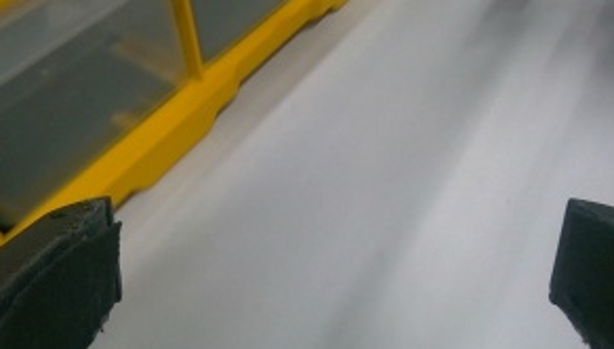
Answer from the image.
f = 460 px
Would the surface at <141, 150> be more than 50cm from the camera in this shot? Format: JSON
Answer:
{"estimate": false}
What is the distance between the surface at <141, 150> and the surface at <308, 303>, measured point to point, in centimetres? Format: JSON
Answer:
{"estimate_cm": 10.5}
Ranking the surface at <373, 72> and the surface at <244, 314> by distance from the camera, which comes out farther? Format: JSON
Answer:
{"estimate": "surface at <373, 72>"}
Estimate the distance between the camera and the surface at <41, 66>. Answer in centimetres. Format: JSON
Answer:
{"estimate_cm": 16.1}
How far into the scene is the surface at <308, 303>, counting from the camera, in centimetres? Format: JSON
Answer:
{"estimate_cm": 19.6}
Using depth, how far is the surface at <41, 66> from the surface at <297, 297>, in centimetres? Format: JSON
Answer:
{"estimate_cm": 13.5}
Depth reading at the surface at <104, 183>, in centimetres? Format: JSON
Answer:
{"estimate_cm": 20.1}
